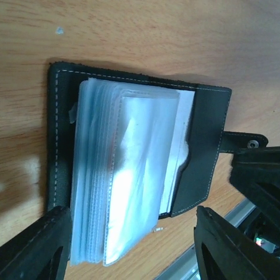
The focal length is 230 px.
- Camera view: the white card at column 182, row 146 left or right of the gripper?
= right
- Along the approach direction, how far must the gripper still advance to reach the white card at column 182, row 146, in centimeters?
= 7.5
